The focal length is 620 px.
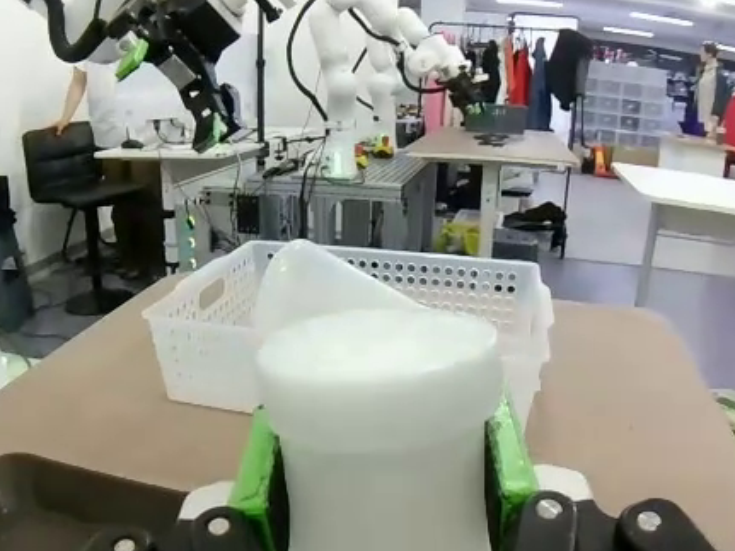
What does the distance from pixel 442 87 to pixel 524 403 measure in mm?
2176

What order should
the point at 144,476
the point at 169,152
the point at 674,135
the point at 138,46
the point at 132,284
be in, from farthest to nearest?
the point at 674,135, the point at 132,284, the point at 169,152, the point at 138,46, the point at 144,476

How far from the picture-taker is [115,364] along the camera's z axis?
51.5 centimetres

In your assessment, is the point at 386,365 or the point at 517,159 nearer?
the point at 386,365

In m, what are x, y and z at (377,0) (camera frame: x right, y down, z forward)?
(0.037, -1.062, 2.237)

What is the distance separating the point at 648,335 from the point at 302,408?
566 millimetres

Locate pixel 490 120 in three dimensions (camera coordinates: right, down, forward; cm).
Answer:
(54.4, -69.3, 266.7)

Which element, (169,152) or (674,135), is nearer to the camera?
(169,152)

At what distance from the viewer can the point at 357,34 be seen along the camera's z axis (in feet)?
7.51

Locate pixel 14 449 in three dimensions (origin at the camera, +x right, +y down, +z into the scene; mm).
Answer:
(-253, 122, 381)

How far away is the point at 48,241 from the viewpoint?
3479 mm

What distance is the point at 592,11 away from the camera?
16.236 ft

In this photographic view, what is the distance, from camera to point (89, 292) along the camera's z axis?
10.316 feet

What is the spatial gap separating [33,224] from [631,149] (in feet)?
15.80

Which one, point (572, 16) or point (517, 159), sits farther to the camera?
point (572, 16)

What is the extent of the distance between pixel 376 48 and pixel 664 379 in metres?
2.28

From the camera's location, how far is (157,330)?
427 millimetres

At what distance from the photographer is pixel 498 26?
5.06m

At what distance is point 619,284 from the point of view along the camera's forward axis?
132.18 inches

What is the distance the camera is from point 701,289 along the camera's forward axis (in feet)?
11.00

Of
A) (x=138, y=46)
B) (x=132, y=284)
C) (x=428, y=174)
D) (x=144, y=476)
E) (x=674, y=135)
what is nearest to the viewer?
(x=144, y=476)

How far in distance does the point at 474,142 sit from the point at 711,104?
12.863 feet

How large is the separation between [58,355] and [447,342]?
495 millimetres
